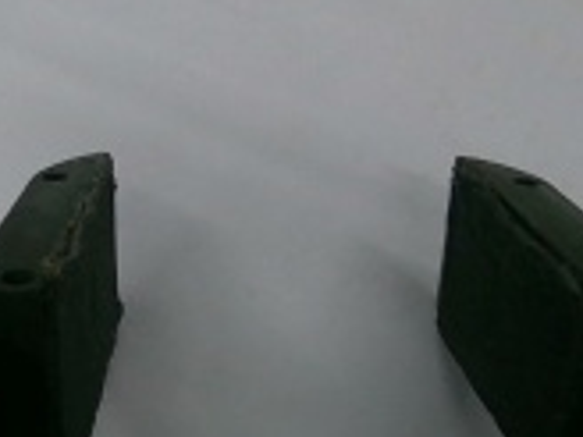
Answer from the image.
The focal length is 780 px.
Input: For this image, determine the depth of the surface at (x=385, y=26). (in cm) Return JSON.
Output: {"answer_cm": 13.9}
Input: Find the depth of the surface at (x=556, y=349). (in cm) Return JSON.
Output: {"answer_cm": 7.4}
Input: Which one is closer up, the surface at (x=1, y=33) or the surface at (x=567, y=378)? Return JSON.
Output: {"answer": "surface at (x=567, y=378)"}
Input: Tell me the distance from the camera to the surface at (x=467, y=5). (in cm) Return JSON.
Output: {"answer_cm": 14.3}
